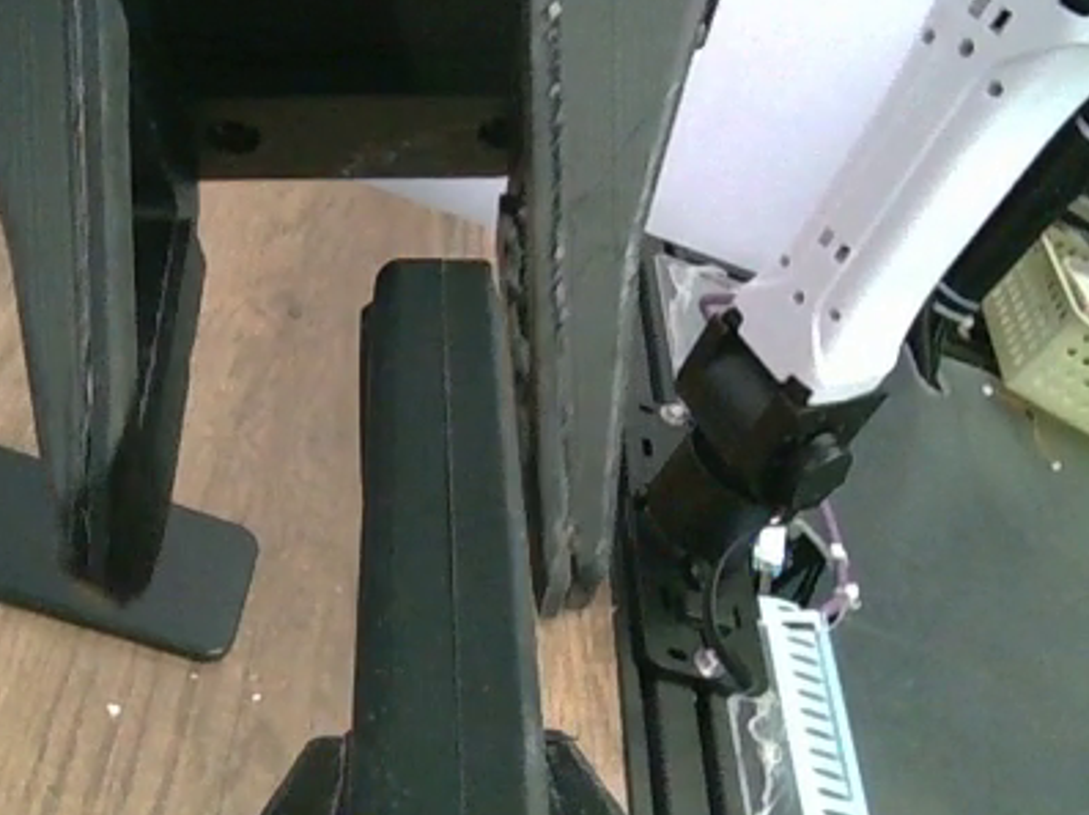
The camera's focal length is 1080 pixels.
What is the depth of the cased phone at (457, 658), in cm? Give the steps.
Real size ≈ 1.2 cm
Endpoints: (357, 657), (535, 660)
Size in the image = √((535 − 357)² + (660 − 657)²) = 178 px
Depth = focal length × real size ÷ size in the image = 1080 × 1.2 ÷ 178 = 7.3 cm
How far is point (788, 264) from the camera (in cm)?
48.1
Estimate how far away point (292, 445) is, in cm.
55.3
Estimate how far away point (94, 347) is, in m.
0.103
